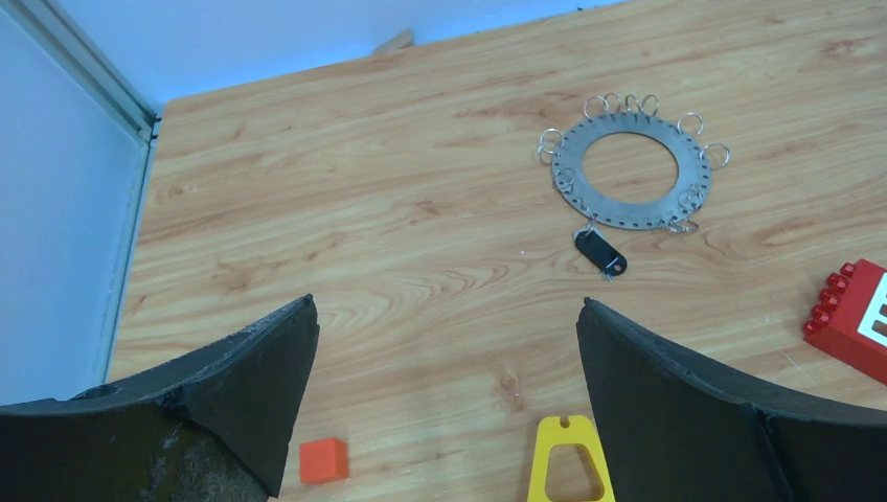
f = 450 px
Before grasping the small orange cube, does the gripper need to go left? (yes/no)
Answer: yes
Before grasping the red block at 845,328, does the gripper need to go left? (yes/no)
Answer: no
